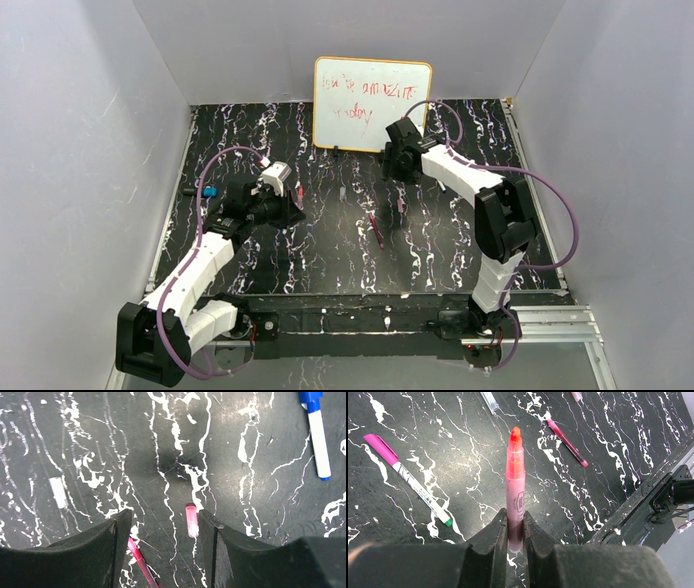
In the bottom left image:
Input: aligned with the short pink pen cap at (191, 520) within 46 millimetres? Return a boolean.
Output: false
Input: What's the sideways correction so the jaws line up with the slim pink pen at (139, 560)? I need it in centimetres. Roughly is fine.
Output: 4 centimetres left
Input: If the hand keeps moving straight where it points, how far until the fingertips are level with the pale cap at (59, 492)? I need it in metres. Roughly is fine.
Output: 0.07 metres
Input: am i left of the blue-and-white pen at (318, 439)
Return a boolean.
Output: true
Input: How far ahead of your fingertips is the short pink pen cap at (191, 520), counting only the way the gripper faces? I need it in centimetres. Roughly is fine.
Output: 3 centimetres
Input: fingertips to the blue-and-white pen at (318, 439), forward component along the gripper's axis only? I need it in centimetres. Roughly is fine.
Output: 6 centimetres
